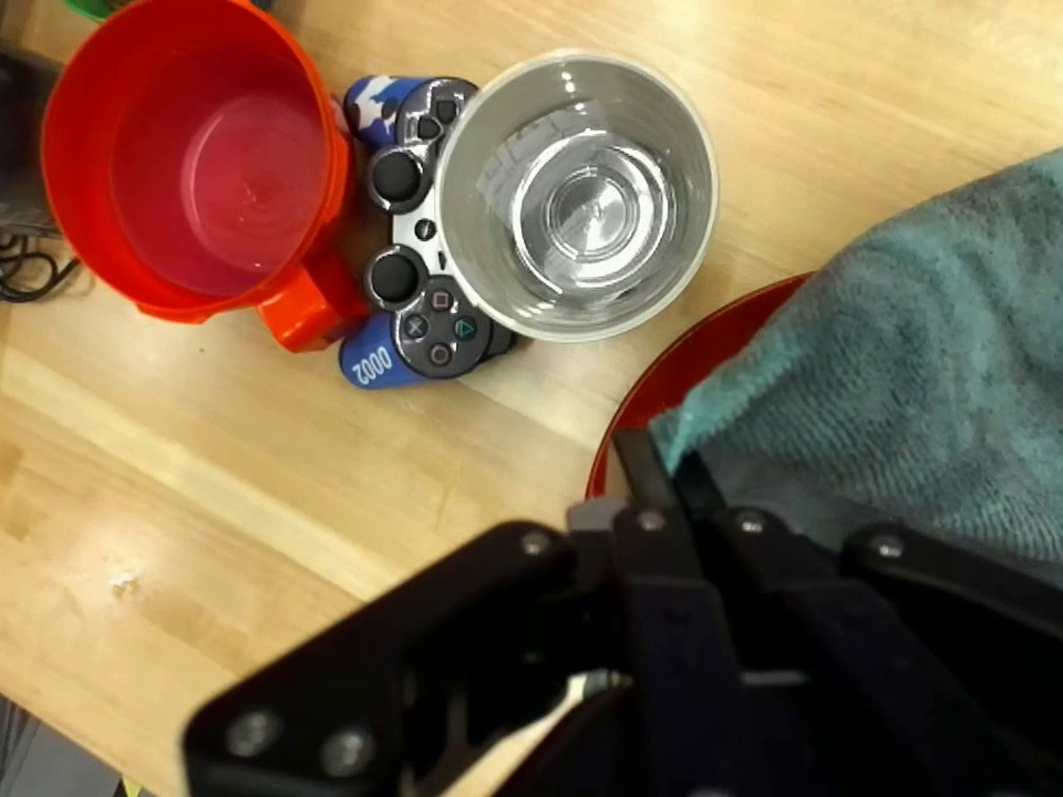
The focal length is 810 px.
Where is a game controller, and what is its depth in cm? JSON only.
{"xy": [422, 341], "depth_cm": 36.8}
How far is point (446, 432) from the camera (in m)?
0.42
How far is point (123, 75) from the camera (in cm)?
37.8
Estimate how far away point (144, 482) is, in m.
0.46
